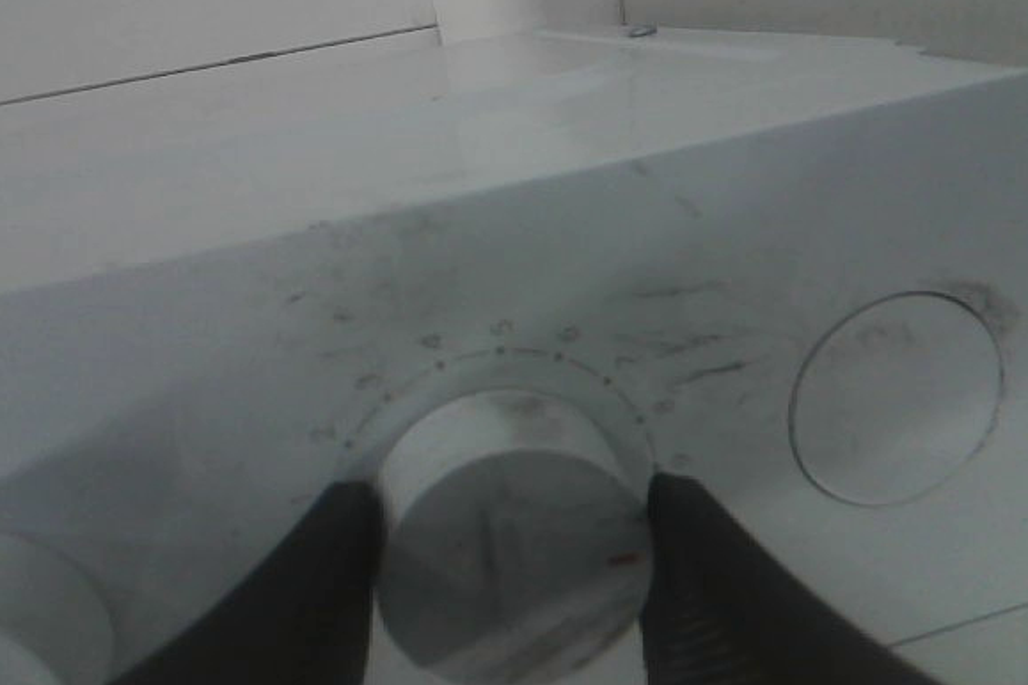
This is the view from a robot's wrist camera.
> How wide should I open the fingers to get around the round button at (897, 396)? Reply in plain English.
Measured across, the round button at (897, 396) comes to 0.035 meters.
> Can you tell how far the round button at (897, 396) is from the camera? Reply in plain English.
The estimated depth of the round button at (897, 396) from the camera is 0.138 meters.
